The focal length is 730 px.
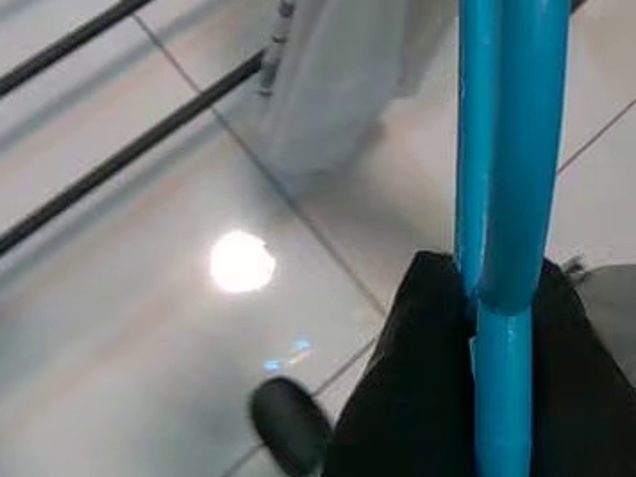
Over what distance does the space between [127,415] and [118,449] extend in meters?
0.029

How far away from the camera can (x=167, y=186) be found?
0.703m

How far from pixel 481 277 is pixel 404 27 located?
14.01 inches

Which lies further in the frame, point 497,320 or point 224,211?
point 224,211

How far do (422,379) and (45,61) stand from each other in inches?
27.05

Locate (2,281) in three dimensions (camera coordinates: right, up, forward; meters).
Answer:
(-0.270, -0.035, 0.668)

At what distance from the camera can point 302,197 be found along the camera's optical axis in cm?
72.4

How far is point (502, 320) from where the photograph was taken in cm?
6.6

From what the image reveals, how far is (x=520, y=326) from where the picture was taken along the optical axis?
0.066 metres

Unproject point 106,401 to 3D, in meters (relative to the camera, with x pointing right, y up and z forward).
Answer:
(-0.183, -0.141, 0.674)

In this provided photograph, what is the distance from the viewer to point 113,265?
68.7cm

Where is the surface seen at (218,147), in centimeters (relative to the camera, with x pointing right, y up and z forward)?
(-9.6, 9.0, 71.6)

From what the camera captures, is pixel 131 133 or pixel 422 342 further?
pixel 131 133

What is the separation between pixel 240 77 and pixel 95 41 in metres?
0.137

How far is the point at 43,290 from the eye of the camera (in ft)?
2.210

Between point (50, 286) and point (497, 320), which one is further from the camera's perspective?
point (50, 286)

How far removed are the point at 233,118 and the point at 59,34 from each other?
0.173m

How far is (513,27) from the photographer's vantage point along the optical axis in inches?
2.31

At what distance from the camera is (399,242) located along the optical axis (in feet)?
2.411

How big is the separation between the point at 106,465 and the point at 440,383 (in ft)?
2.140

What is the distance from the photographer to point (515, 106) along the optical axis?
0.059 m
